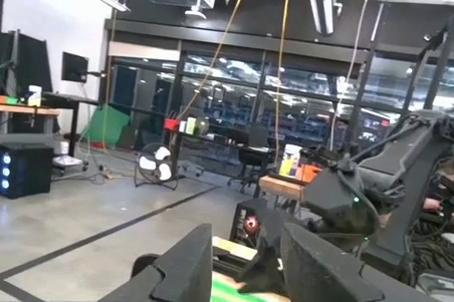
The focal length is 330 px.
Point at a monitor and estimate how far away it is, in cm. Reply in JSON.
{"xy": [74, 63], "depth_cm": 378.3}
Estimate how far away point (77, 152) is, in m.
5.121
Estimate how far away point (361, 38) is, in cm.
423.7
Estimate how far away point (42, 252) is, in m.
2.292
